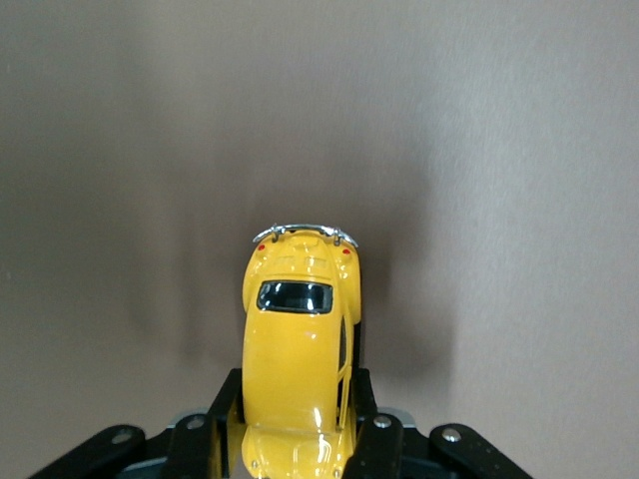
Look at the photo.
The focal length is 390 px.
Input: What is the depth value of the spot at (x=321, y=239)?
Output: ~144 millimetres.
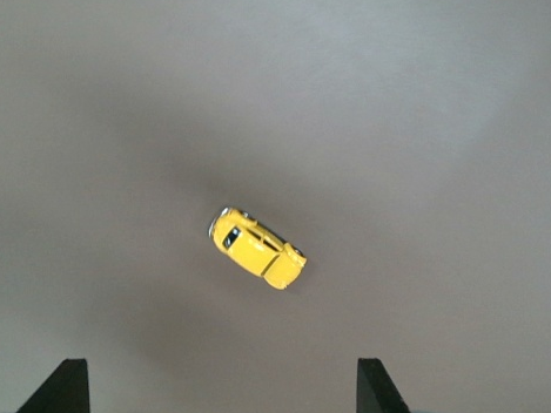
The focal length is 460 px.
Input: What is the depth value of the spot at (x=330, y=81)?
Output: ~457 millimetres.
